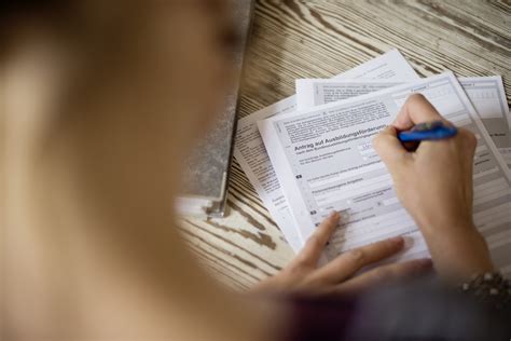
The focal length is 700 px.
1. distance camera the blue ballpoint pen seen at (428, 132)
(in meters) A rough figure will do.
0.70
